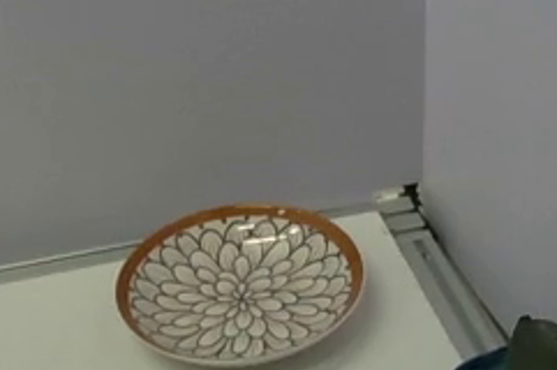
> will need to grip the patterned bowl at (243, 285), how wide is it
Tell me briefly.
I'd say 7.9 inches.
